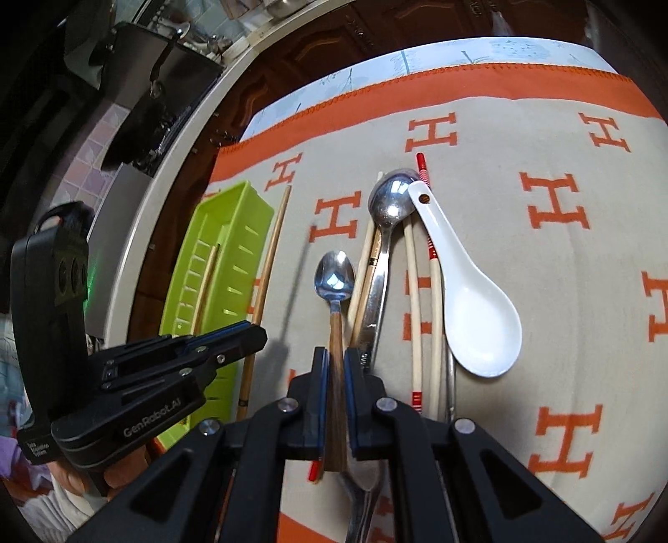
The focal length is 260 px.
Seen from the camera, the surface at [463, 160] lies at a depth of one hundred fifty-eight millimetres.
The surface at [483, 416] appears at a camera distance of one hundred ten millimetres.
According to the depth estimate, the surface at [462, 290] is one hundred thirty-one millimetres from the camera.
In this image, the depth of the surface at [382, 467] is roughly one hundred twenty-five millimetres.
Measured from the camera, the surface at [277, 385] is one hundred ninety-three millimetres away.
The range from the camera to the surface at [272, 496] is forty-five millimetres.
